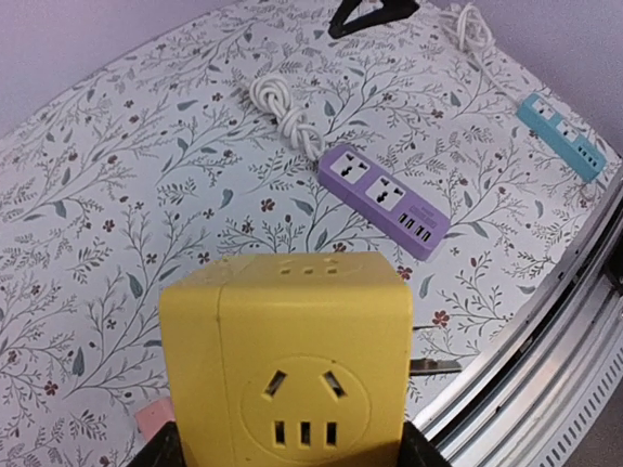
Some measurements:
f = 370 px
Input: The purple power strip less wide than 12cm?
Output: Yes
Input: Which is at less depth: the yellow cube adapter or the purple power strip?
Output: Of the yellow cube adapter and the purple power strip, the shallower in depth is the yellow cube adapter.
